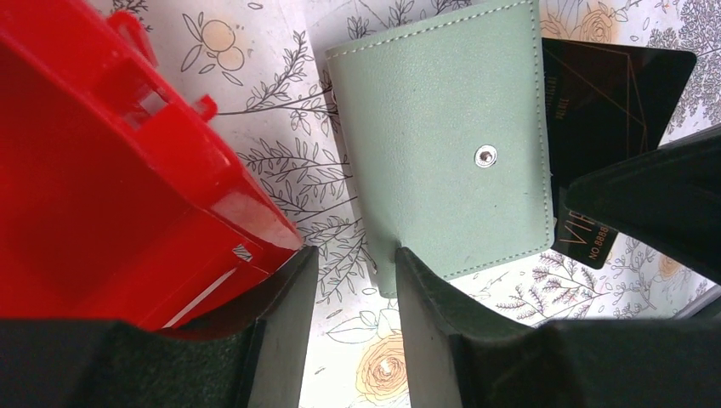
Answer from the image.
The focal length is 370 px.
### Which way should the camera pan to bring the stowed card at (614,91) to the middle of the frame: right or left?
Right.

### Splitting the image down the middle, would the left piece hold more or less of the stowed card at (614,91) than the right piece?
Less.

